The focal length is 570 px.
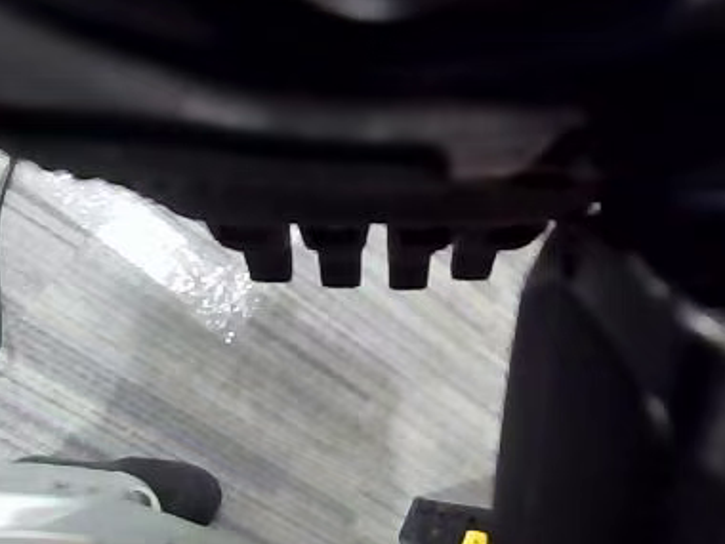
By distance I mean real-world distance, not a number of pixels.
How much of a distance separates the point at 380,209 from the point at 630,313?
0.03 metres

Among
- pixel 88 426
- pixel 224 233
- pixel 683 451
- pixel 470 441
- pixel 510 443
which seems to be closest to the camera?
pixel 683 451

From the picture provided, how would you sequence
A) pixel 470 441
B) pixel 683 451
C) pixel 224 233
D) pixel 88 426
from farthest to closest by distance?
pixel 470 441 → pixel 88 426 → pixel 224 233 → pixel 683 451

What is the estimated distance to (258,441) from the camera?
0.65 metres

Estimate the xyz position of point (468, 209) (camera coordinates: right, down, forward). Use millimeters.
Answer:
(12, -7, 62)

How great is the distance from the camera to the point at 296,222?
0.246ft

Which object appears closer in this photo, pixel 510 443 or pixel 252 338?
pixel 510 443

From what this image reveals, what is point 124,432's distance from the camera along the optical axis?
1.946ft

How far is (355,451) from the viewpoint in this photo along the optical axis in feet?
2.29

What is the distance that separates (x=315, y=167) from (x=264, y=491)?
64.9cm

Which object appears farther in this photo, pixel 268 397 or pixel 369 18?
pixel 268 397

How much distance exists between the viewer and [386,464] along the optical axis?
713 millimetres

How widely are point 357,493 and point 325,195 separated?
68.7 centimetres

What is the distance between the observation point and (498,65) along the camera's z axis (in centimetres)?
4.8

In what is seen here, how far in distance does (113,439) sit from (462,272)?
0.57m

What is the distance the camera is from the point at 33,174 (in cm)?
60.9

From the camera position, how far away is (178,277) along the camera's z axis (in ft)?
2.12

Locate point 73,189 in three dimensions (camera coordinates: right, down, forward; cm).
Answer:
(-30.2, -8.4, 62.1)

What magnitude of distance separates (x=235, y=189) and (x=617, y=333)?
4.2cm

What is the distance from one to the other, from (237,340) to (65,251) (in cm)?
19.8

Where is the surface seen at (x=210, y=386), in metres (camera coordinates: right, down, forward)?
(-0.169, 0.129, 0.639)

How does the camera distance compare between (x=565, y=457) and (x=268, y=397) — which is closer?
(x=565, y=457)

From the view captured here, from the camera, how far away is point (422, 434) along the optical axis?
2.445ft
